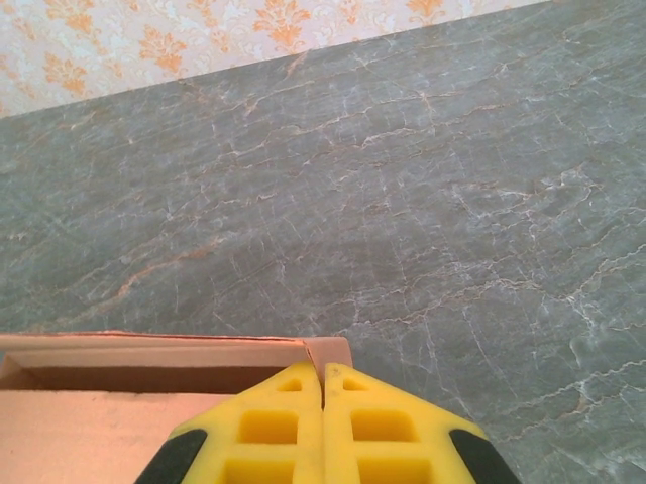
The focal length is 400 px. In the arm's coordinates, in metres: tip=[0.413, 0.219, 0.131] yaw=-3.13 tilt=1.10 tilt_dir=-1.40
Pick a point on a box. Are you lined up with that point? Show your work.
Box: pixel (93, 402)
Where the gripper would land if it went straight down: (400, 452)
Error right in the picture: about -0.088 m
Error up in the picture: about 0.006 m
Picture right, in the arm's axes = (cos(yaw), sin(yaw)) = (cos(-3.13), sin(-3.13)) = (-1.000, -0.012)
Picture up, in the arm's axes = (-sin(yaw), cos(yaw)) = (0.012, -1.000)
Move = error right * picture right + error up * picture up = -0.088 * (-1.000, -0.012) + 0.006 * (0.012, -1.000) = (0.088, -0.005) m
New position = tip + move = (0.413, 0.219) + (0.088, -0.005) = (0.501, 0.214) m
Distance to move = sqrt(0.088^2 + (-0.005)^2) = 0.088 m
Lined up (within 0.02 m)? 0.088 >= 0.02, so no
